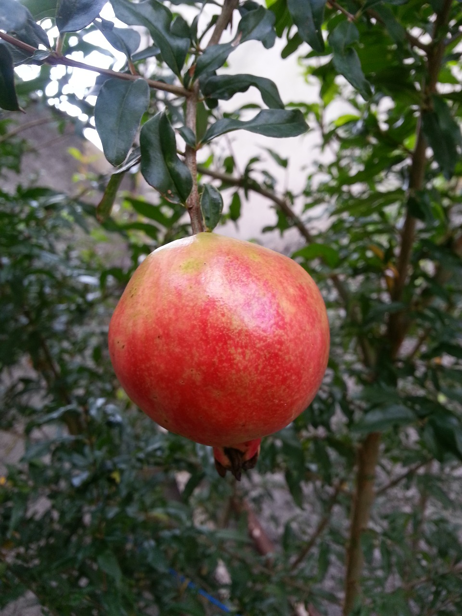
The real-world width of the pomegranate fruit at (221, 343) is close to 75 mm.
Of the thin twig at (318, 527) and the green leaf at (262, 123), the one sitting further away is the thin twig.
